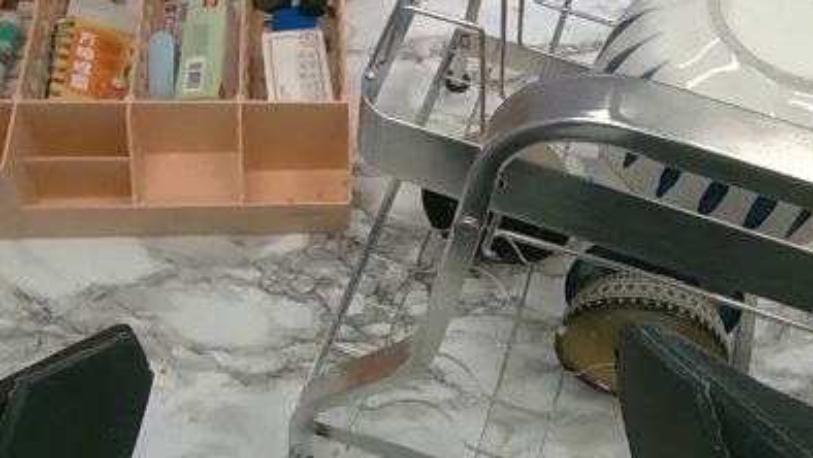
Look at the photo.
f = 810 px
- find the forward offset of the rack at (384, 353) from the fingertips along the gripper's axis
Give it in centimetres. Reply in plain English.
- 12 cm along the approach axis.
